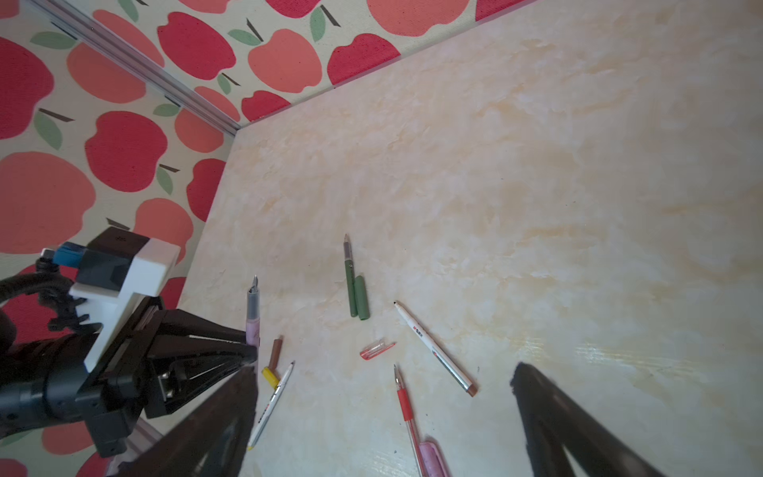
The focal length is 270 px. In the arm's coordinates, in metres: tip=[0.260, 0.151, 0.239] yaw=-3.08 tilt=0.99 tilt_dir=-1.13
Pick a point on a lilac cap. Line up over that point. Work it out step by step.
Lilac cap: pixel (433, 458)
Spot straight below the gripper: (494, 362)
Offset right in the picture ≈ -0.071 m
Offset up in the picture ≈ -0.083 m
Picture right, in the arm's axes = (cos(yaw), sin(yaw)) = (cos(-3.08), sin(-3.08)) = (-0.998, -0.062)
Picture up, in the arm's axes = (-sin(yaw), cos(yaw)) = (0.062, -0.998)
Move = offset right × picture right + offset up × picture up = -0.071 × (-0.998, -0.062) + (-0.083) × (0.062, -0.998) = (0.066, 0.087) m
Target = tip + move = (0.260, 0.151) + (0.066, 0.087) = (0.326, 0.238) m
Length of the move = √(0.066² + 0.087²) = 0.109 m
Already lined up (within 0.02 m)? 0.109 ≥ 0.02, so no
